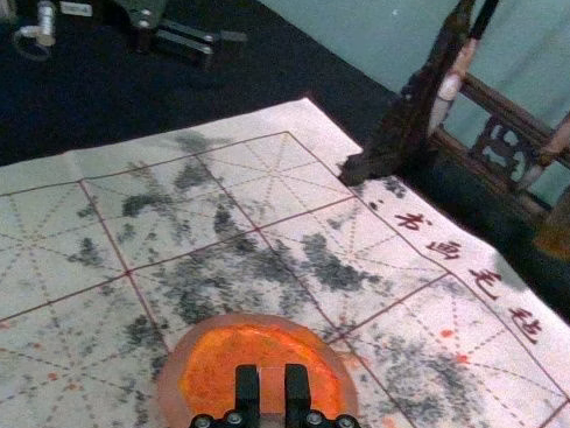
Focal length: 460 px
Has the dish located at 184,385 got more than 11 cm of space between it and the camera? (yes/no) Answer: yes
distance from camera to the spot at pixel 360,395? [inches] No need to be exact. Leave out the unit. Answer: 10
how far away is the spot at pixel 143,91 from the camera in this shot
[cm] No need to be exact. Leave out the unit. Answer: 44
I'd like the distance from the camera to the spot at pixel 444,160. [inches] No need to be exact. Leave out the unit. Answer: 17
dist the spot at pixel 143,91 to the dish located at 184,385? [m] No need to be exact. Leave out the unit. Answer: 0.31
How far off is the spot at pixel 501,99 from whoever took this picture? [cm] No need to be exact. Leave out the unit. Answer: 32
